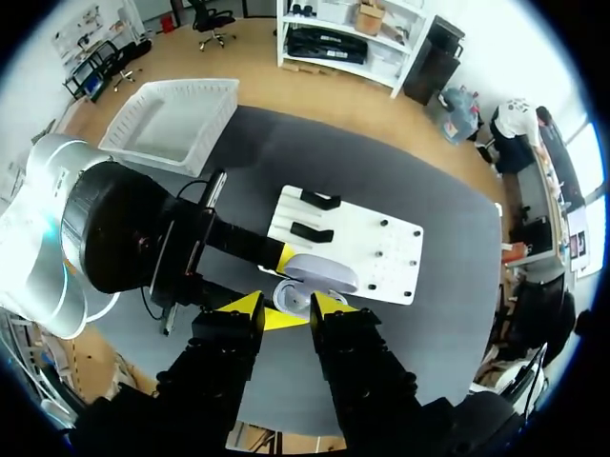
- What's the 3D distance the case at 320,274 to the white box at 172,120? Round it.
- 54 centimetres
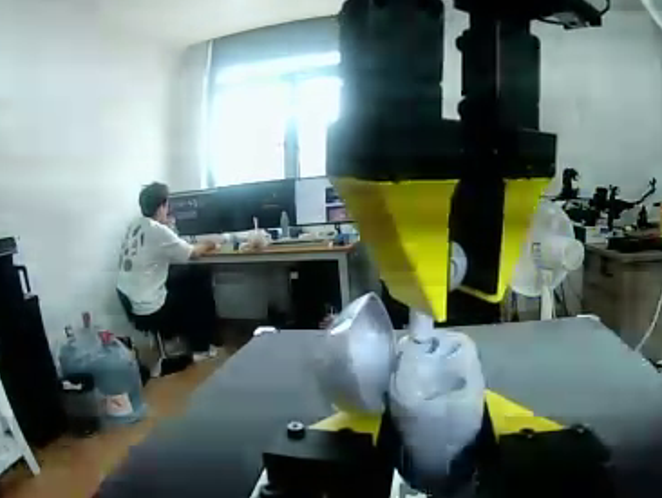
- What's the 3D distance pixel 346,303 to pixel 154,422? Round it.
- 132 centimetres
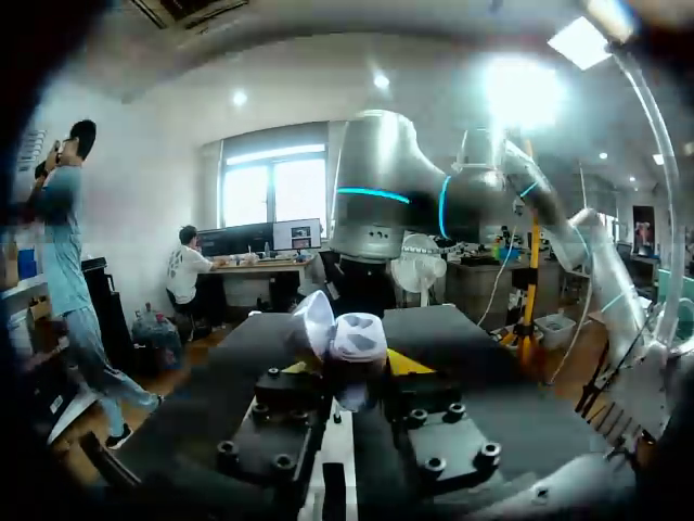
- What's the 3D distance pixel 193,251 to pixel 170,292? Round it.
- 51 centimetres
